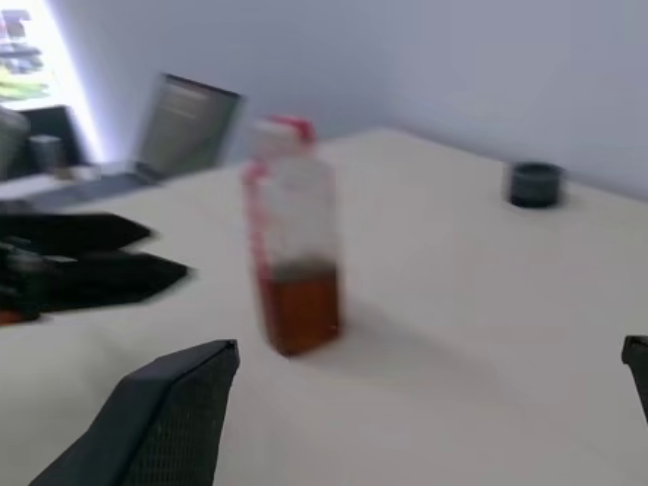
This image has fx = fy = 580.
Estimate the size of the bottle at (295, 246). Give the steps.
Physical size ≈ 16.0 cm
Opposite edges: (280, 116), (308, 349)
Size in pixels = √((308 − 280)² + (349 − 116)²) = 235 px
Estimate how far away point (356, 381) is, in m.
0.398
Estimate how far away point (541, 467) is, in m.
0.327
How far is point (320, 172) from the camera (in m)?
0.357
